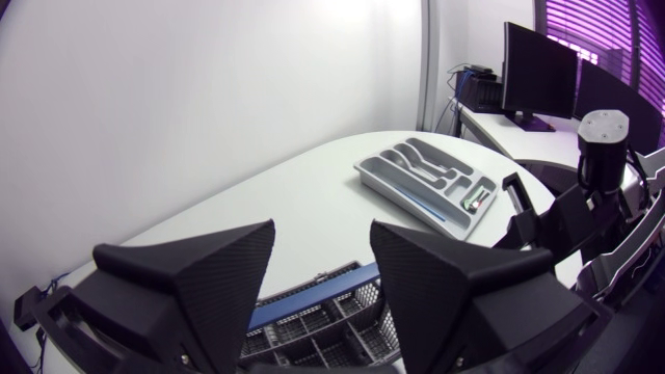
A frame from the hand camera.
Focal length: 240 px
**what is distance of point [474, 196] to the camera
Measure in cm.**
Point [474, 196] sits about 55.7 cm away.

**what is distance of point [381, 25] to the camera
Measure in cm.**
Point [381, 25] sits about 87.1 cm away.

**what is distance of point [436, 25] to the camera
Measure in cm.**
Point [436, 25] sits about 69.5 cm away.

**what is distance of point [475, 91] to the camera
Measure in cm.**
Point [475, 91] sits about 105.0 cm away.

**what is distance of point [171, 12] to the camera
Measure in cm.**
Point [171, 12] sits about 39.7 cm away.

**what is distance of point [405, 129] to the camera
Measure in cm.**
Point [405, 129] sits about 129.1 cm away.

